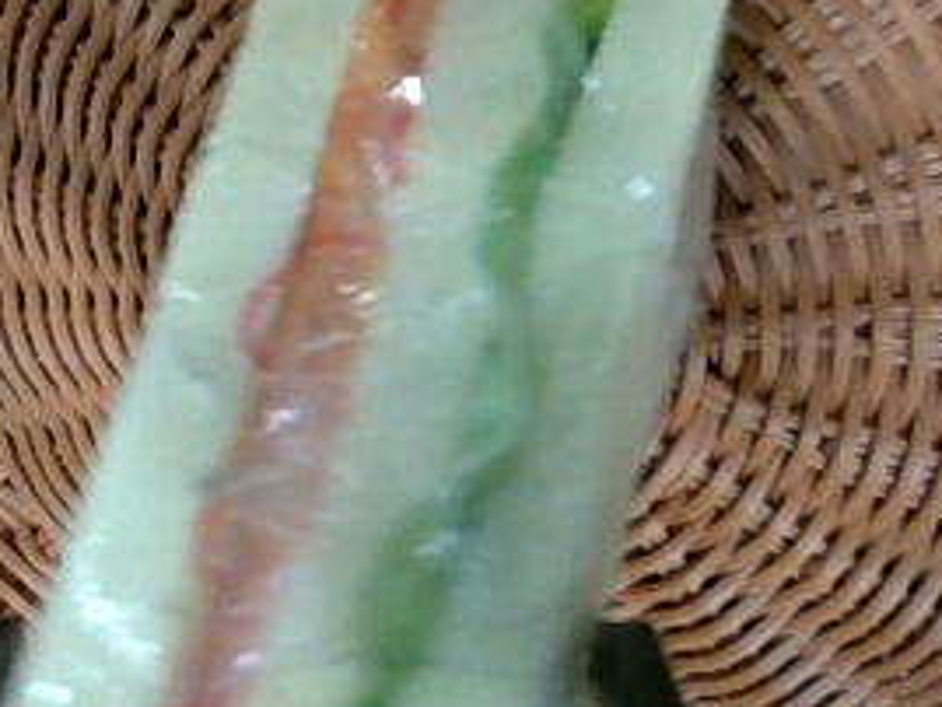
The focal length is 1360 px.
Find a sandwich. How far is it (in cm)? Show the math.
Pixel: (407, 393)
Opposite edges: (142, 337), (629, 492)
Span in the image = √((629 − 142)² + (492 − 337)²) = 511 px
True span ≈ 5.2 cm
Distance from the camera = focal length × true span / span in the image = 1360 × 5.2 / 511 = 13.8 cm
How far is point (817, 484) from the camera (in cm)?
20.2
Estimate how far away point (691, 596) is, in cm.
21.5
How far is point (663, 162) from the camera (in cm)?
14.2
